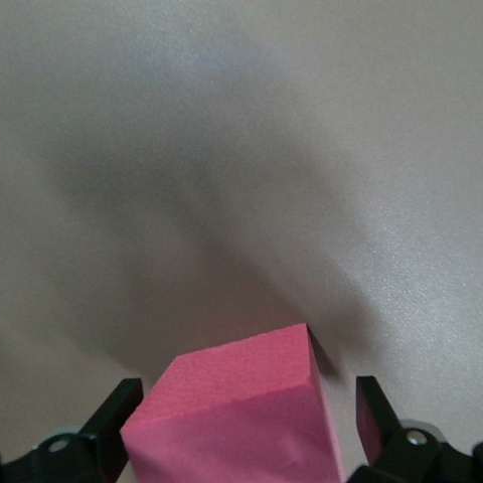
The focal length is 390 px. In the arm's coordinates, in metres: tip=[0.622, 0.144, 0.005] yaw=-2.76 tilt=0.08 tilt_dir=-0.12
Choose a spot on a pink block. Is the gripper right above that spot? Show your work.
Pink block: at (234, 413)
Going straight down, the gripper lands at: (250, 384)
Gap right in the image ≈ 0.003 m
Gap up in the image ≈ 0.017 m (measured parallel to the ground, though from here the point appears below the landing spot)
Image right, in the arm's axes = (cos(yaw), sin(yaw)) = (cos(-2.76), sin(-2.76)) = (-0.928, -0.372)
Image up, in the arm's axes = (-sin(yaw), cos(yaw)) = (0.372, -0.928)
Move = gap right · image right + gap up · image up = 0.003 · (-0.928, -0.372) + 0.017 · (0.372, -0.928) = (0.004, -0.017) m
Goal = tip + move = (0.622, 0.144) + (0.004, -0.017) = (0.626, 0.127) m
Distance to move = √(0.004² + (-0.017)²) = 0.017 m
Lined up (within 0.02 m)? 0.017 < 0.02, so yes
